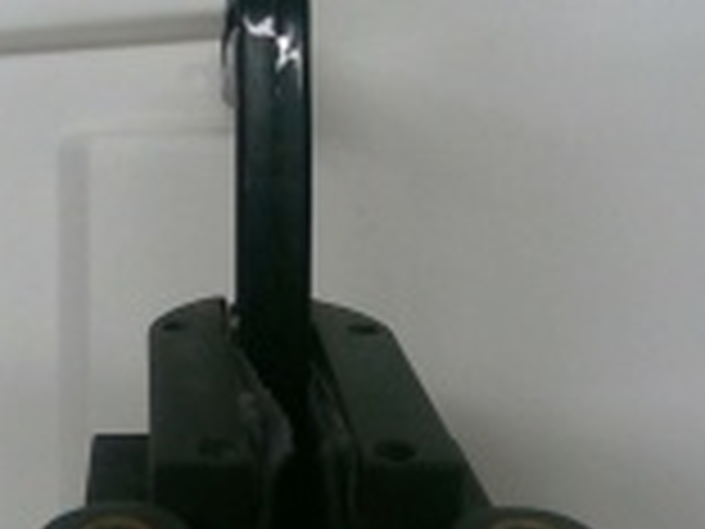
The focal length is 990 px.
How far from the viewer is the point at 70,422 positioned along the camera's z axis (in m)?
0.19

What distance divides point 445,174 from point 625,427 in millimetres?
57

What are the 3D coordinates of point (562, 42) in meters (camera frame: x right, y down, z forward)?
(0.037, -0.041, 0.194)

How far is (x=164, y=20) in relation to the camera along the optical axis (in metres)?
0.19

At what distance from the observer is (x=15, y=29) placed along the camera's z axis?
19.7cm

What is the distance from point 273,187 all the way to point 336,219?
0.320 feet

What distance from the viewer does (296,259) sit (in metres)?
0.10

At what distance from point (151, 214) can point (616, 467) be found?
0.328 ft

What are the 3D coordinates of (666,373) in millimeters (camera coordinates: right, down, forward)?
(55, 20, 189)

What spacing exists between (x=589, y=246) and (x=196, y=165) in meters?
0.08

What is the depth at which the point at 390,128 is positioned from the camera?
0.19 meters

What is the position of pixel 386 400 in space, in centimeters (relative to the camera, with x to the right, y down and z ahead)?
(0.3, 1.2, 8.9)

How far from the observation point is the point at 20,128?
19.8cm

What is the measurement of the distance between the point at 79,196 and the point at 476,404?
88mm

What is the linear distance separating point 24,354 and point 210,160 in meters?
0.06

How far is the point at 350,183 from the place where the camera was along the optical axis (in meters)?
0.19

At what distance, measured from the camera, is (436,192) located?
19.4cm

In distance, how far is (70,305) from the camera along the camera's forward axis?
19.5cm
